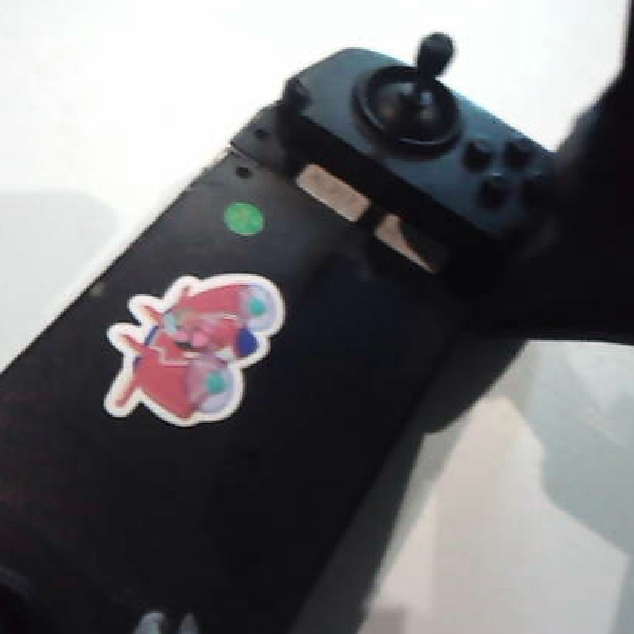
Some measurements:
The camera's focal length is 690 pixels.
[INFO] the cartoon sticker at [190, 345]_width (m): 0.035
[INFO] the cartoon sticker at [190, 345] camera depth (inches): 6.3
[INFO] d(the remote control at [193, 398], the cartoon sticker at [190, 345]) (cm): 1.4
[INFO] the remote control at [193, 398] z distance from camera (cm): 15.4
